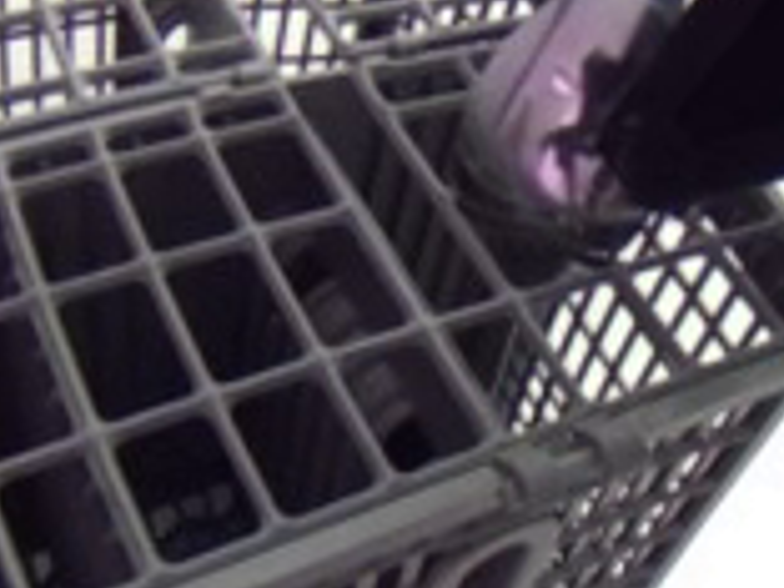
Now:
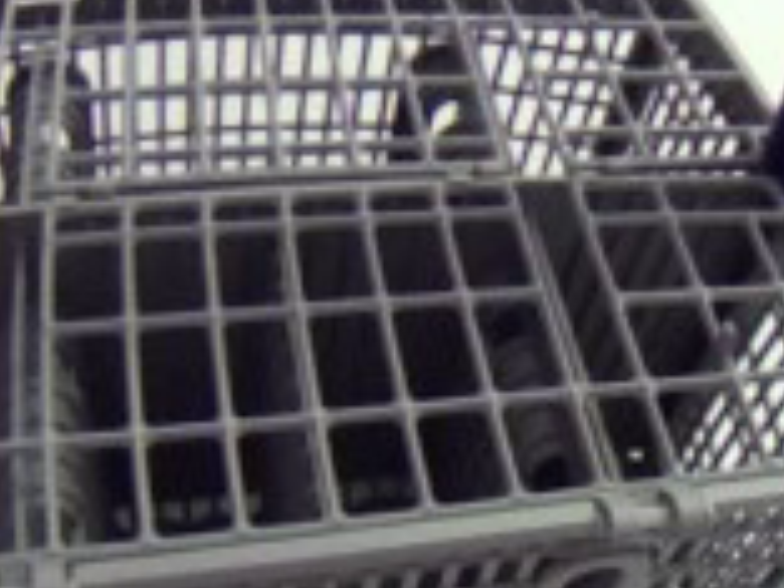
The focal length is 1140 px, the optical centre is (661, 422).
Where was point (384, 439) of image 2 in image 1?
[187, 444]
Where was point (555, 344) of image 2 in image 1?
[385, 270]
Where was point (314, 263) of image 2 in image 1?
[50, 235]
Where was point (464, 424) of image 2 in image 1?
[289, 401]
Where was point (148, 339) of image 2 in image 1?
out of view
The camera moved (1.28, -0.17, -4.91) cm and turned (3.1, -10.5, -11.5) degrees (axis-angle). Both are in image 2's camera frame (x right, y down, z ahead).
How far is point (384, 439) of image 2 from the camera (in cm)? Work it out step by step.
Same point in image 1: (187, 444)
Lens distortion: too large to triangulate
Estimated depth ≈ 18.2 cm
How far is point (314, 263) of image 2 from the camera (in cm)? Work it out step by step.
Same point in image 1: (50, 235)
Lens distortion: too large to triangulate
Estimated depth ≈ 19.6 cm
